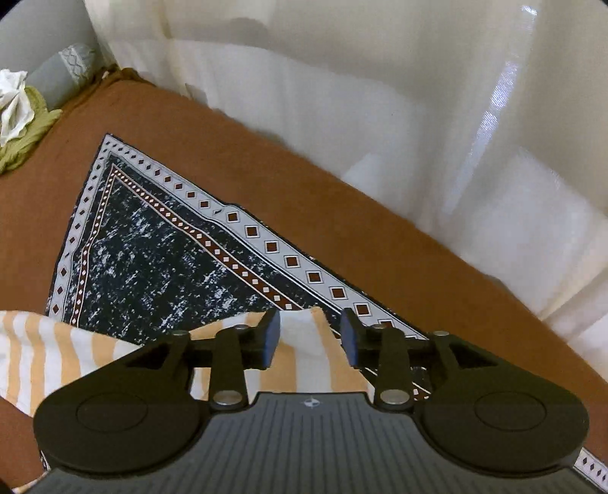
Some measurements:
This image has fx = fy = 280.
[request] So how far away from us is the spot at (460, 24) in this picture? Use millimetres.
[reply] 113 millimetres.
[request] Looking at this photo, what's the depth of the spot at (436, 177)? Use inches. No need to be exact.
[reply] 8 inches.
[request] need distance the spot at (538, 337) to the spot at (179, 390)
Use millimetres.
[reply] 279 millimetres.
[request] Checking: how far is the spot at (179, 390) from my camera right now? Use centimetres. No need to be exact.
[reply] 5 centimetres.
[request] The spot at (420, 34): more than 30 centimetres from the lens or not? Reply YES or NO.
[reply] NO.
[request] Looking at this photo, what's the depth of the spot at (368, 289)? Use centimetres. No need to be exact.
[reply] 21 centimetres.
